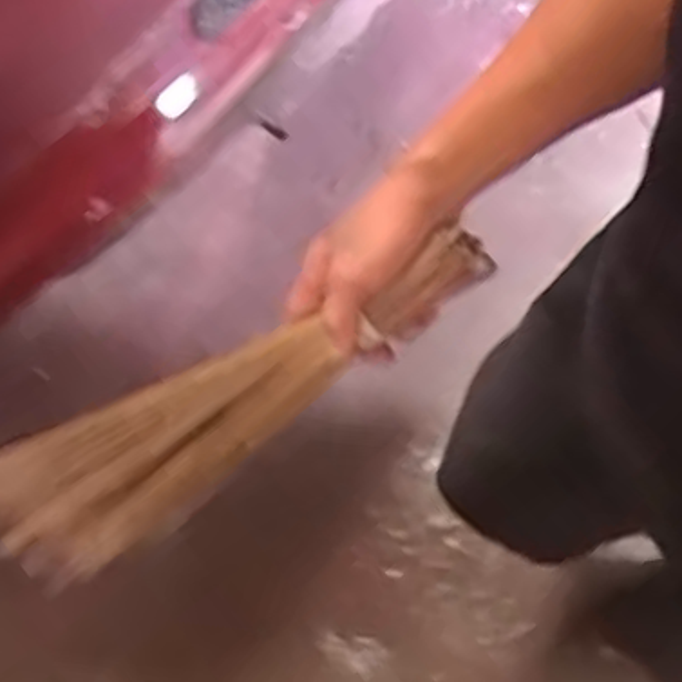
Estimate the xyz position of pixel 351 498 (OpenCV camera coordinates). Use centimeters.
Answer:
(1.8, 24.7, 160.7)

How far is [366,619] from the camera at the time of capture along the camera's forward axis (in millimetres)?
1364

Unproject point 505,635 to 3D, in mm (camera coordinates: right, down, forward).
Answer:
(217, 388, 1336)

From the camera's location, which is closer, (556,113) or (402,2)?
(556,113)

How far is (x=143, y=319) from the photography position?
60.56 inches

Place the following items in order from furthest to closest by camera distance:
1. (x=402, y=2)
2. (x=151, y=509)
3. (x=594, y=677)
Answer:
1. (x=402, y=2)
2. (x=594, y=677)
3. (x=151, y=509)

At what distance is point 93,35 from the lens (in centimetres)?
81.7

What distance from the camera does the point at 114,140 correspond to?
89.1 cm

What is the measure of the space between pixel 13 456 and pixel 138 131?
0.307 meters

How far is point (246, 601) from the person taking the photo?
5.124 ft

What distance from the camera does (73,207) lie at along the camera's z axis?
2.969ft

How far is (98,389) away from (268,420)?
0.855m

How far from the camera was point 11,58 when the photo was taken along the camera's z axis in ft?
2.576

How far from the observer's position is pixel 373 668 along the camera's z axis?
1336 mm

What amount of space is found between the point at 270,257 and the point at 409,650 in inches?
25.49

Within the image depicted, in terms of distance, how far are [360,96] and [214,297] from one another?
42.2cm

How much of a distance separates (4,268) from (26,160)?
0.105 meters

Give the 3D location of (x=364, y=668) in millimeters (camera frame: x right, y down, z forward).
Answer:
(31, 423, 1327)

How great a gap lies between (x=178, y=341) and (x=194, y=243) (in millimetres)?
153

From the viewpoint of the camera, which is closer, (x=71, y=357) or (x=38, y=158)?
(x=38, y=158)

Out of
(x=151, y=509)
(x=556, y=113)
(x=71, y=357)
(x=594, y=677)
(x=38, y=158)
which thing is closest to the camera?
(x=556, y=113)

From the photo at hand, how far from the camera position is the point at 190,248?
1.554 m

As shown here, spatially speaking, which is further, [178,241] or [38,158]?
[178,241]
